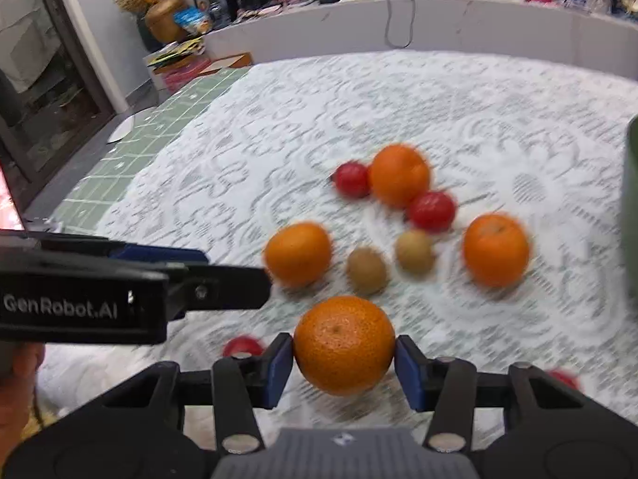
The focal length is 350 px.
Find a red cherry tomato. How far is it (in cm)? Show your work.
Pixel: (432, 211)
Opposite edges: (412, 202), (453, 219)
Apparent size = √((453 - 412)² + (219 - 202)²) = 44 px
Real size ≈ 3.0 cm
Distance from the camera = focal length × real size / apparent size = 350 × 3.0 / 44 = 23.9 cm
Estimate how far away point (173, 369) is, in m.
0.083
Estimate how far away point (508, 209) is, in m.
0.241
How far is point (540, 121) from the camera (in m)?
0.308
